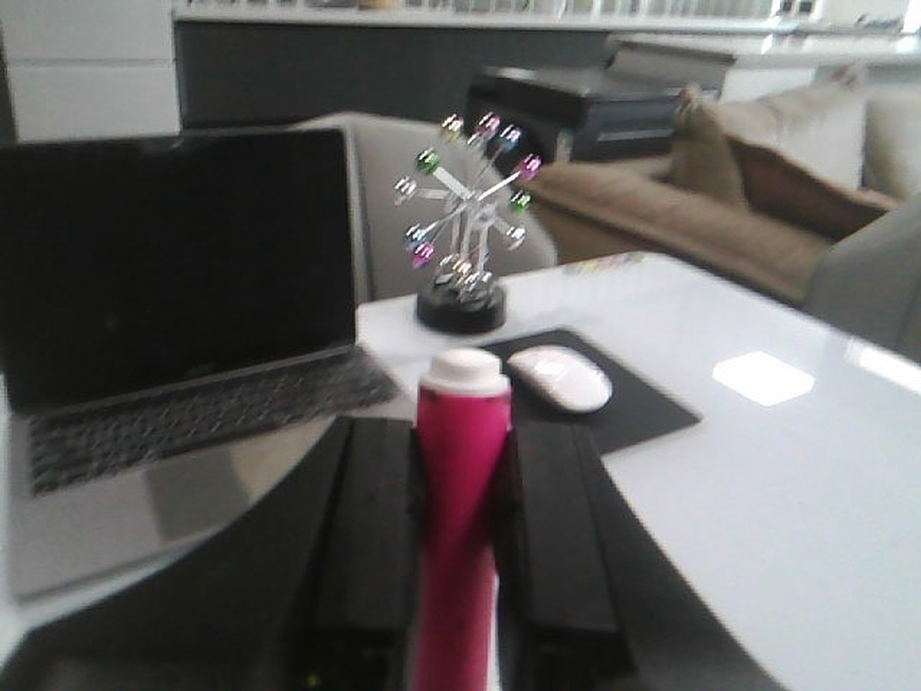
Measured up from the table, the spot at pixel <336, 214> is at 13.4 centimeters.
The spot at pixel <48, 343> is 5.7 centimeters above the table.
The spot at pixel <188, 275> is 9.6 centimeters above the table.
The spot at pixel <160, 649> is 28.6 centimeters above the table.
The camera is 34.0 centimeters above the table.
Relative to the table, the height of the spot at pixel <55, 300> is 9.1 centimeters.
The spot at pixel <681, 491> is 0.0 centimeters above the table.
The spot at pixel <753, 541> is 0.0 centimeters above the table.
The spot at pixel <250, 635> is 28.6 centimeters above the table.
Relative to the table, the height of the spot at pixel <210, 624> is 28.5 centimeters.
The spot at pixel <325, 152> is 19.1 centimeters above the table.
